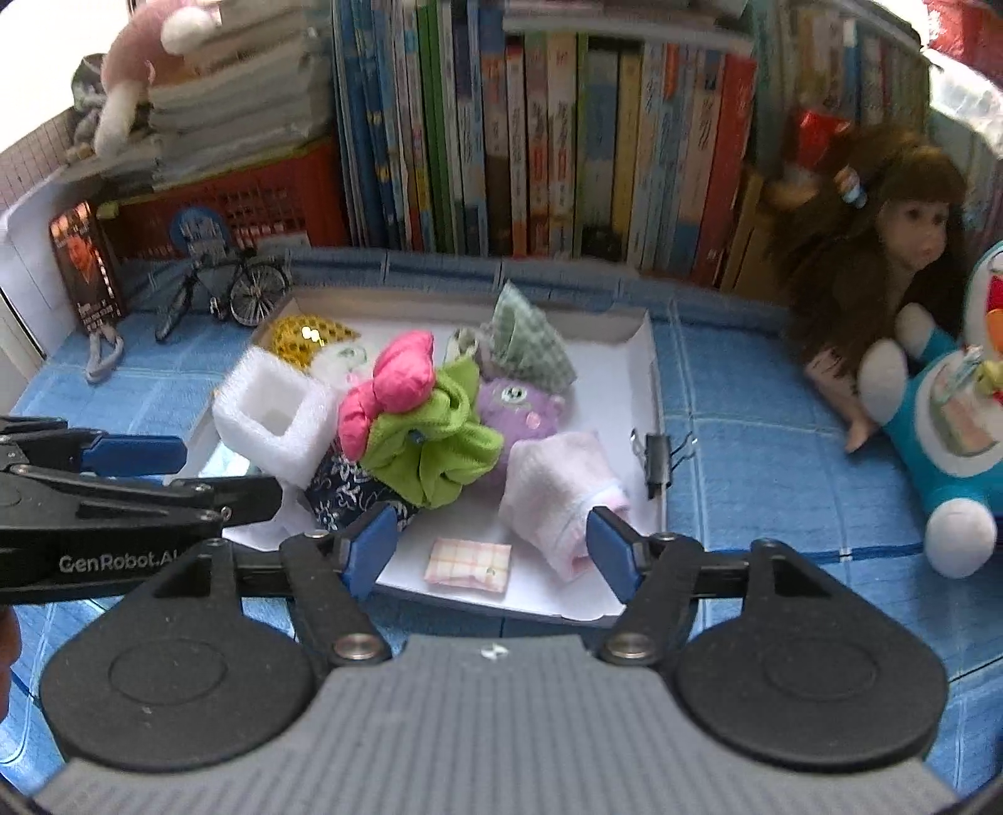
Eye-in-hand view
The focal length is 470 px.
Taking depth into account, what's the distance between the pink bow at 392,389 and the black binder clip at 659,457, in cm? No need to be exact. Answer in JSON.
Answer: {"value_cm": 15}
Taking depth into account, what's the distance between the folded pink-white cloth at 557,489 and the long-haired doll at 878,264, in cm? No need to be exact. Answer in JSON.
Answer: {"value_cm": 30}
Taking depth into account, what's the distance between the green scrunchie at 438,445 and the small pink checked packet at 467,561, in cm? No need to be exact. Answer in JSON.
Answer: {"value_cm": 7}
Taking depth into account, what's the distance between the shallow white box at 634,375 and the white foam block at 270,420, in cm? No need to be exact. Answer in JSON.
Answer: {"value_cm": 24}
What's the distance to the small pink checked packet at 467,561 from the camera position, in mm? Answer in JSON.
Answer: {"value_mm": 237}
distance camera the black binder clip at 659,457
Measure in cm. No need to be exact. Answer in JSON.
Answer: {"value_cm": 25}
